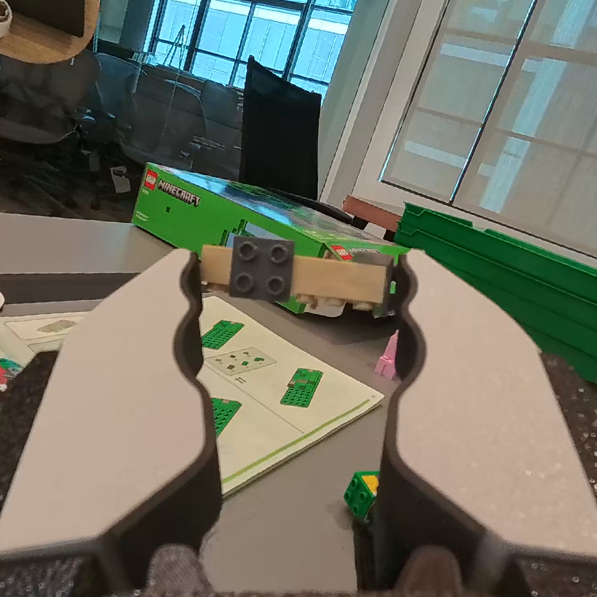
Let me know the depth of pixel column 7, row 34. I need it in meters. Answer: About 0.293 meters
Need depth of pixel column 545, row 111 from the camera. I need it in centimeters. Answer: About 389.6 centimeters
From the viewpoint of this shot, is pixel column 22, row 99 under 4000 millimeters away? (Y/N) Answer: Y
